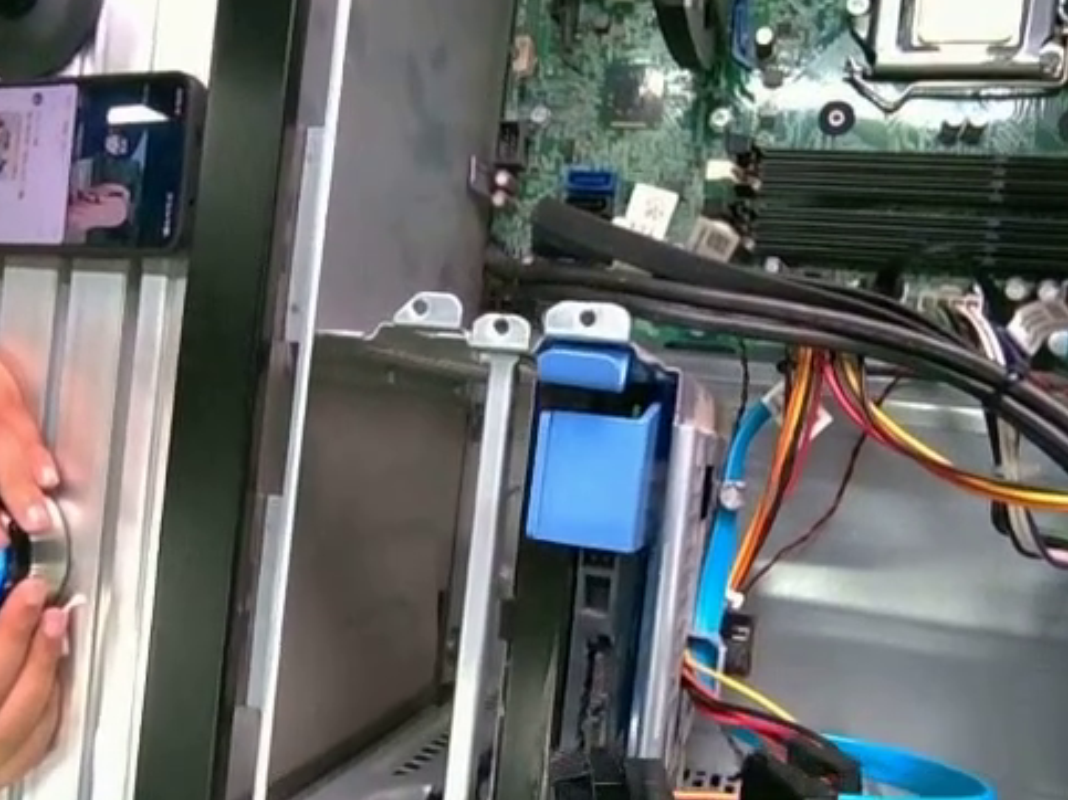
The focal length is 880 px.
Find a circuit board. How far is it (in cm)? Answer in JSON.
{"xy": [602, 100], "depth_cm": 31.9}
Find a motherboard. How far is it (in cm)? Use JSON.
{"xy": [925, 102], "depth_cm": 29.0}
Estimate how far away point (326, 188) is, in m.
0.180
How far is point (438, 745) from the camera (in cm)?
25.9
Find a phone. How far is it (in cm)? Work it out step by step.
Pixel: (80, 162)
Edge pixels: (54, 80), (54, 250)
Apparent size = 250 - 80 = 170 px
Real size ≈ 7.8 cm
Depth = focal length × real size / apparent size = 880 × 7.8 / 170 = 40.4 cm
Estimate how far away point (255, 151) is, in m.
0.177
